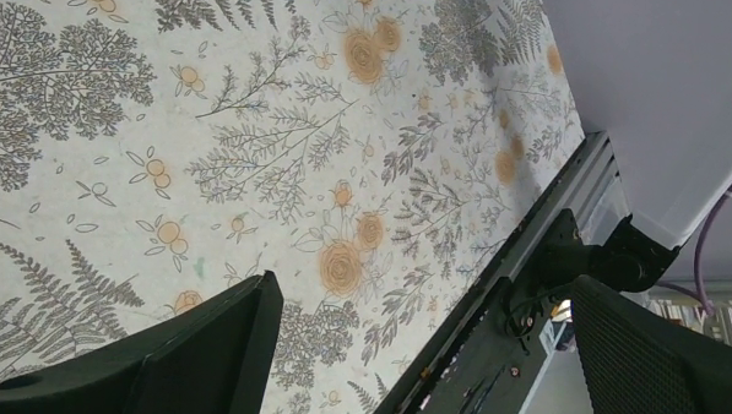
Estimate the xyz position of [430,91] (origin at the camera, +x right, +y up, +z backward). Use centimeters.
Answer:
(6.2, 10.8, -49.0)

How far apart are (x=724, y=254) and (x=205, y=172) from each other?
0.806m

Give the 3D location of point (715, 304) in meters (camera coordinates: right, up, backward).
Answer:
(0.583, -0.163, -0.810)

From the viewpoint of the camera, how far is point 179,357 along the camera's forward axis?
95mm

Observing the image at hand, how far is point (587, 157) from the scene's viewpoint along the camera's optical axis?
0.731 meters

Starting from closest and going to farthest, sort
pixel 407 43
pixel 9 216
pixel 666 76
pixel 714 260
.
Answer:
pixel 9 216, pixel 407 43, pixel 666 76, pixel 714 260

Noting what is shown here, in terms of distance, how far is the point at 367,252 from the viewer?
413 millimetres

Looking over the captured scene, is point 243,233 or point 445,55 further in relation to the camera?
point 445,55

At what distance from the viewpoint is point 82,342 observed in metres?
0.275

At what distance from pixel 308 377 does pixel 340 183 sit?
14.1 centimetres

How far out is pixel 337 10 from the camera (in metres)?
0.418

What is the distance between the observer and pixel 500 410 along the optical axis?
0.511 metres

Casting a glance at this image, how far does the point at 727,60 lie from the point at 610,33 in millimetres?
159

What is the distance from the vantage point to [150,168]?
30.6cm

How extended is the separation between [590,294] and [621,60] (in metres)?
0.718

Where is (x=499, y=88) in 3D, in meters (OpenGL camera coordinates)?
(0.150, 0.133, -0.579)

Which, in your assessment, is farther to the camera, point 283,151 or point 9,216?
point 283,151

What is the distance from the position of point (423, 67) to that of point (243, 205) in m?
0.232

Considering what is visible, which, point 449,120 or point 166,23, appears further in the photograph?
point 449,120

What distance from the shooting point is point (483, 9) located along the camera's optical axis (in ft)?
1.871

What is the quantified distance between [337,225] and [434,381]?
0.169 meters

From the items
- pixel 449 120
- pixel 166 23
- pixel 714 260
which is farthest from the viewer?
pixel 714 260

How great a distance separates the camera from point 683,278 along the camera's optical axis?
31.01 inches
